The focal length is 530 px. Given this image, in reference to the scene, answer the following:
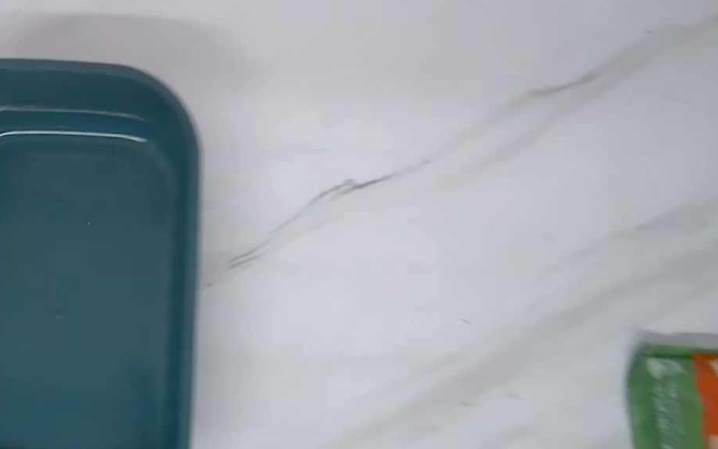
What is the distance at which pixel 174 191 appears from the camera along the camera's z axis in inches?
11.94

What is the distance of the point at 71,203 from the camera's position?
0.287m

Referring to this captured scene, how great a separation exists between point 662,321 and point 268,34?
0.956 feet

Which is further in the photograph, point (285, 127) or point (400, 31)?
point (400, 31)

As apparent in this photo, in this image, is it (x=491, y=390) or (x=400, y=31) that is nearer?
(x=491, y=390)

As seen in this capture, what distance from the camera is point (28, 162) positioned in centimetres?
28.2

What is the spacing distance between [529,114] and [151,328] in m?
0.275

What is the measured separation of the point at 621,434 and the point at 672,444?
2.2 centimetres

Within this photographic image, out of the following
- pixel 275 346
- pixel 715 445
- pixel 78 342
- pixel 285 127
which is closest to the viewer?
pixel 78 342

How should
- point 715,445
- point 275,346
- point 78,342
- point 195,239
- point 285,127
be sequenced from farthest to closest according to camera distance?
point 715,445 → point 285,127 → point 275,346 → point 78,342 → point 195,239

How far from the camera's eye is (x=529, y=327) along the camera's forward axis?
0.366m

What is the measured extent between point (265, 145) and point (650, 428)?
266 mm

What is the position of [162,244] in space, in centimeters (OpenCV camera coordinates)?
(-11.7, 1.1, 29.9)

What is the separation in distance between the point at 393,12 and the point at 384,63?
0.035 m

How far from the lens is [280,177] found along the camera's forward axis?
0.335 m

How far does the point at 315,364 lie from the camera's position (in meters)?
0.322

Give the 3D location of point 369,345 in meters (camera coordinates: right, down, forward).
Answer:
(0.002, 0.067, 0.334)

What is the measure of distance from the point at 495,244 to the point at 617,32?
16.5cm

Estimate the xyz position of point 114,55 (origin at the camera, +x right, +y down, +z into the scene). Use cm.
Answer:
(-15.7, -10.5, 31.5)

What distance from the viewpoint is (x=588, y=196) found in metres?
0.394

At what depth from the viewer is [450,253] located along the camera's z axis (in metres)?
0.360

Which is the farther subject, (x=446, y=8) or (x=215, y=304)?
(x=446, y=8)

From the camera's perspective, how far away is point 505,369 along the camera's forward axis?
1.170 ft
